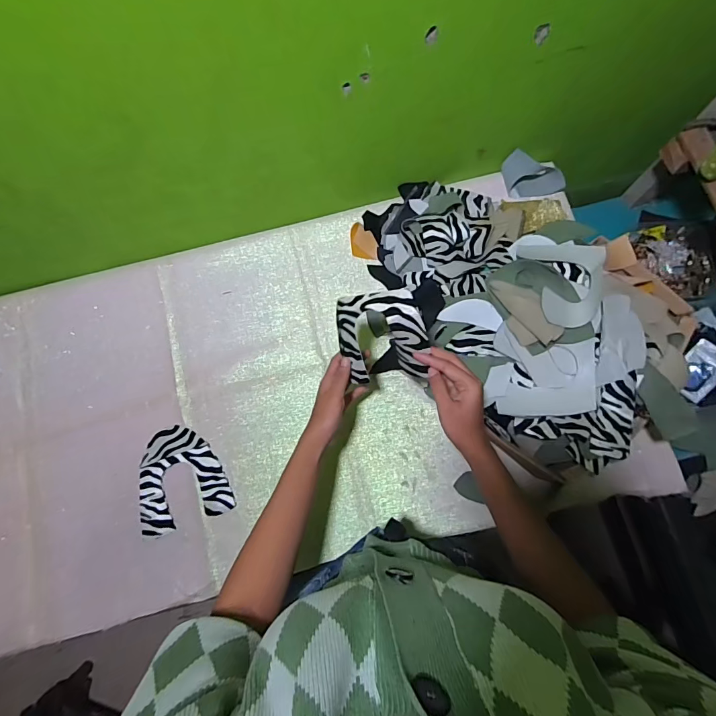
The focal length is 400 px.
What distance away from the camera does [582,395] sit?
0.550 m

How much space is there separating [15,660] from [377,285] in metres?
1.701

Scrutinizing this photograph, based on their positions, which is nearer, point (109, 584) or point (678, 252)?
point (109, 584)

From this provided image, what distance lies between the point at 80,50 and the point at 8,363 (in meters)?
0.584

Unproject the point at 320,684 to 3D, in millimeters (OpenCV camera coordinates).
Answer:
(-21, 177, 219)

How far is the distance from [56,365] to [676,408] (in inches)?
39.83

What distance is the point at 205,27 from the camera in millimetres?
424

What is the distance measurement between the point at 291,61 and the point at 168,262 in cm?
44.6

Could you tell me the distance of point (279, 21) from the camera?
0.423m

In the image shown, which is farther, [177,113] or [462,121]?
[462,121]

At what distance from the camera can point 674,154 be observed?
699mm

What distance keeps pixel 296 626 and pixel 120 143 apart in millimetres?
583

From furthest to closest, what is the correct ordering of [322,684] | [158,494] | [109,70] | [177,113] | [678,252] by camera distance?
[678,252] > [158,494] > [177,113] > [109,70] > [322,684]

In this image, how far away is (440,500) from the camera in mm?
656

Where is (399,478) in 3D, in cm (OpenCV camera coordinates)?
(6.8, 20.0, 66.7)

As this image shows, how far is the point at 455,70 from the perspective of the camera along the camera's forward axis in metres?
0.549

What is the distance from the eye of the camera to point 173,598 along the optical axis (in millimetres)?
632

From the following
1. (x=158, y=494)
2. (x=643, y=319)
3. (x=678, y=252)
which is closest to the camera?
(x=643, y=319)

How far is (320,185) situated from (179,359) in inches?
15.61

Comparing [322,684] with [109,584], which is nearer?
[322,684]

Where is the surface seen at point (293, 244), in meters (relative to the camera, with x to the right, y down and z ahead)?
(-0.122, -0.217, 0.768)

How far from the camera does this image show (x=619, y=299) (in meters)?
0.569

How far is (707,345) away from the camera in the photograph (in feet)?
2.395
